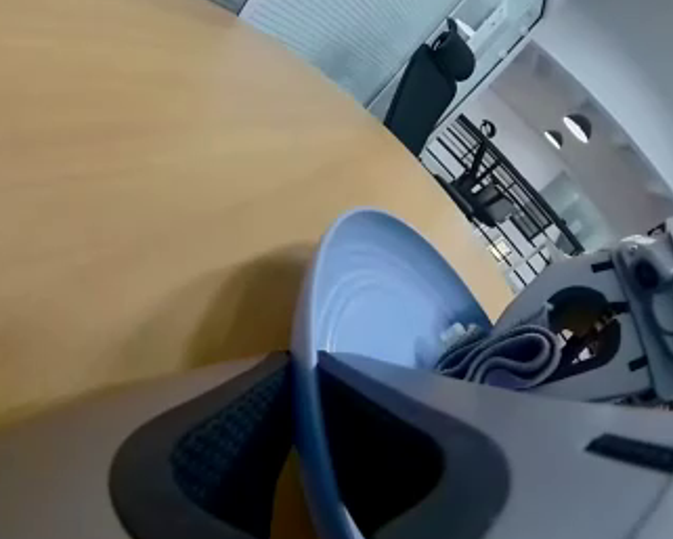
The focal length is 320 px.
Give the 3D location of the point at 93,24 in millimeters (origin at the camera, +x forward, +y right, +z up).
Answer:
(182, -221, 218)

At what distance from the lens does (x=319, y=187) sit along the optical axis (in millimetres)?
286

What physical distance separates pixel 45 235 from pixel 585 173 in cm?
615.2

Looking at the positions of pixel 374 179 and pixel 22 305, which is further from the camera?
pixel 374 179

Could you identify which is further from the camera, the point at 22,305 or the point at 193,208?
the point at 193,208

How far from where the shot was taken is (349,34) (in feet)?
3.179

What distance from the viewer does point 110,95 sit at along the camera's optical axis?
0.159 meters

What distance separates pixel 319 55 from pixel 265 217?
107.1 centimetres

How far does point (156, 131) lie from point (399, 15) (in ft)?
4.371

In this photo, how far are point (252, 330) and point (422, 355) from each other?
0.111 m

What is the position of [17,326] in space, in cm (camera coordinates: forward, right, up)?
(7.8, -10.5, -2.5)

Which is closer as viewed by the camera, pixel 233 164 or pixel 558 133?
pixel 233 164

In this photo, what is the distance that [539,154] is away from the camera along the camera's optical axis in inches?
188.39

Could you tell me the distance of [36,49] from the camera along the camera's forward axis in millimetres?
125

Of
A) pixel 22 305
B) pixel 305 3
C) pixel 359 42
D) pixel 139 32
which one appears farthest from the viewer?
pixel 359 42

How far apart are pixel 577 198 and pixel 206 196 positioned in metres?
6.107

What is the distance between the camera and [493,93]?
4.813 metres

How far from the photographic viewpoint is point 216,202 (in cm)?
18.2

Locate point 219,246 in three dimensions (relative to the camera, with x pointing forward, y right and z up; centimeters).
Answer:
(16.5, -6.4, 1.1)

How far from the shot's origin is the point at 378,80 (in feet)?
4.741

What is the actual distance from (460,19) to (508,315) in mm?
1893

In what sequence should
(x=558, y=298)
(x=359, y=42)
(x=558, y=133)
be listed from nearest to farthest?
(x=558, y=298) < (x=359, y=42) < (x=558, y=133)

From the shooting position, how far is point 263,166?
242 millimetres
